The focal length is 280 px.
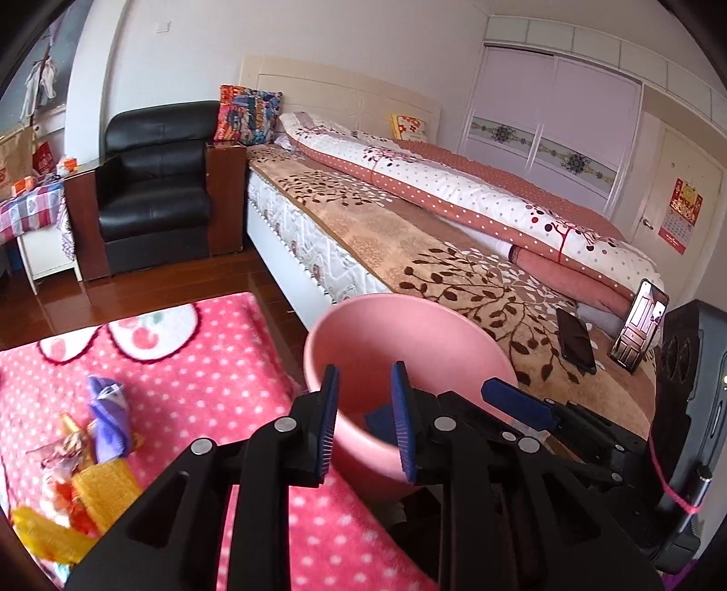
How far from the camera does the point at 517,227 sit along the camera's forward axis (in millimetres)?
506

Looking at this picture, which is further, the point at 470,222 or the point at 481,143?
the point at 481,143

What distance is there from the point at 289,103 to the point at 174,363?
181.5 cm

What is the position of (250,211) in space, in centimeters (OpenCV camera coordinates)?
(-53.8, -41.3, 119.4)

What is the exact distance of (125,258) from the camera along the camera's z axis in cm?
91.9

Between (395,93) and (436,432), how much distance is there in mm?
2419

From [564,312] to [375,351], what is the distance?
0.364 meters

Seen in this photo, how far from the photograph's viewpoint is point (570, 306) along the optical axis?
1.506ft

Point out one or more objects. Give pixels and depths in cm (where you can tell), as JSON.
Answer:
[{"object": "dark phone", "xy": [578, 342], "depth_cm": 35.9}, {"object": "pink dotted rug", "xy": [191, 372], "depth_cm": 22.7}, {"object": "checked cloth", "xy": [27, 210]}, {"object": "bed", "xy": [410, 236], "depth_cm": 57.1}, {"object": "purple wrapper", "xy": [110, 408]}, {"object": "pink bin", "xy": [385, 326], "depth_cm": 35.7}]

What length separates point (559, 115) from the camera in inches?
64.30

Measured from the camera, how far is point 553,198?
1.207 metres

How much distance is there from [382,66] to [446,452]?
242.3 cm

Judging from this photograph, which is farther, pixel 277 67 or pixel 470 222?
pixel 277 67

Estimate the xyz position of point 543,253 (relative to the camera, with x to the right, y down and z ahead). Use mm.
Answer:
(361, -92, 477)

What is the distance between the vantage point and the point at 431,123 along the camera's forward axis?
2.137 m

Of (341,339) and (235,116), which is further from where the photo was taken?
(235,116)

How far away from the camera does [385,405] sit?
41.3 centimetres

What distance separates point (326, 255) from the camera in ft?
2.182
